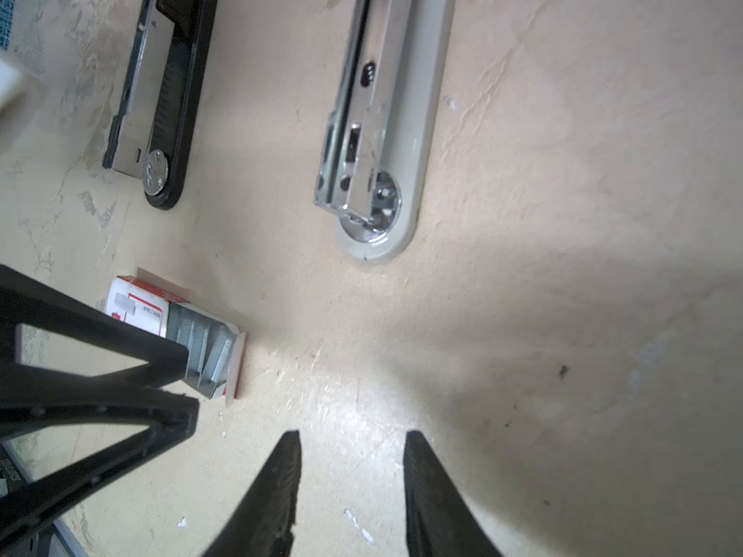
Nudging the black stapler near [162, 96] sideways with fingers on its left side in the camera's view: toward the gripper or away from the gripper?

toward the gripper

With x increasing rightward in the image, would sorting the list [the black stapler near [162, 96], the grey stapler near [379, 144]] by descending x leave it unchanged?

no

